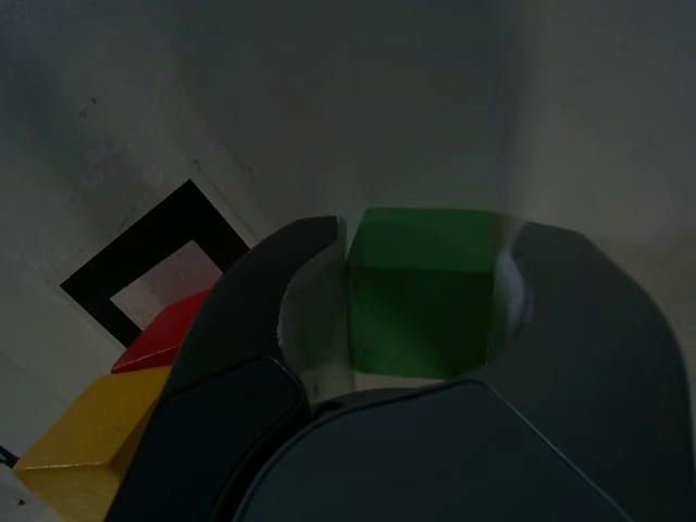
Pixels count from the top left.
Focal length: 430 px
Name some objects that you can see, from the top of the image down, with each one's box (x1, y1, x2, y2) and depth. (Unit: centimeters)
- red block: [111, 290, 208, 374], 16.1 cm
- yellow block: [14, 368, 170, 522], 11.7 cm

